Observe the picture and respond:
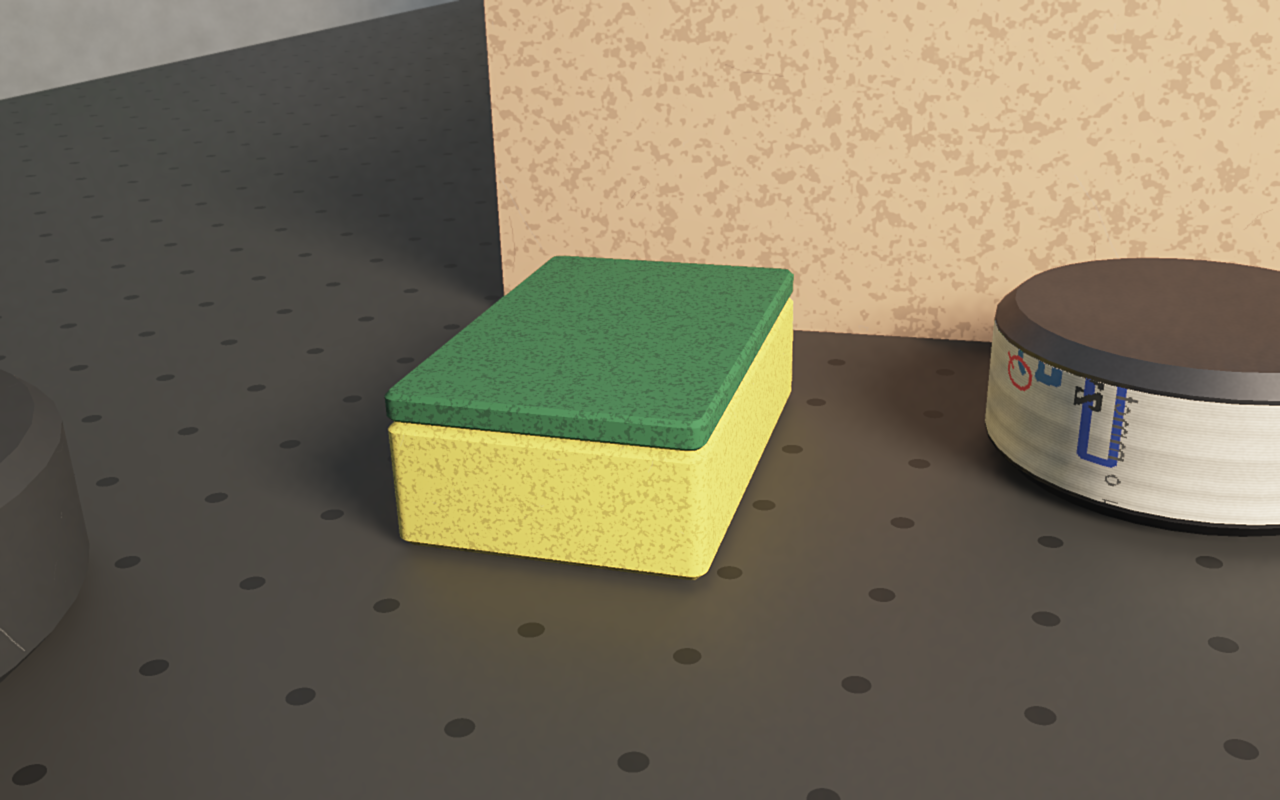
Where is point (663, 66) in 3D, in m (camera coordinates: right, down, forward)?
(0.007, -0.093, 0.348)

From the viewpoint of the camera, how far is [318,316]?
1.278 ft

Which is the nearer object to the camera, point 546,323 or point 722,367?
point 722,367

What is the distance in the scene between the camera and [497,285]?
0.415 meters

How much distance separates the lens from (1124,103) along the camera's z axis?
0.322 m

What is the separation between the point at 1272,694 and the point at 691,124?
0.214 meters

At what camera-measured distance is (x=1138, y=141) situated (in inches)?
12.79

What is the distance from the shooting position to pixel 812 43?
33.6 cm

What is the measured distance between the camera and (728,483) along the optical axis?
0.251m

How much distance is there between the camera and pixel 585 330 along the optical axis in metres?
0.271

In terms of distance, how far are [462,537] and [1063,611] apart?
0.114 m

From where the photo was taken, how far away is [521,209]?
1.230 ft

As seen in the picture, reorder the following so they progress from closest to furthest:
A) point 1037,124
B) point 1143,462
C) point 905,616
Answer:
point 905,616, point 1143,462, point 1037,124

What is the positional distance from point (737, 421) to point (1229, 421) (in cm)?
9.3

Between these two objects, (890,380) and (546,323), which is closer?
(546,323)

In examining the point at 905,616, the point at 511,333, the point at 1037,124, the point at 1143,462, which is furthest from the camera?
the point at 1037,124

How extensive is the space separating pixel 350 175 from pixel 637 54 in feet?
0.863

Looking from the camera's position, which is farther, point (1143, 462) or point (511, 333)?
point (511, 333)

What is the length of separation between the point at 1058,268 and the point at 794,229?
82 mm

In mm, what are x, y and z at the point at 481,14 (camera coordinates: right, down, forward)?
(-157, -383, 1244)

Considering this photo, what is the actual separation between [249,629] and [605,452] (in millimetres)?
72

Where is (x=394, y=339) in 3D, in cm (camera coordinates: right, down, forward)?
(-7.2, -1.8, 36.8)

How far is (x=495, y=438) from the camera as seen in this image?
238 mm
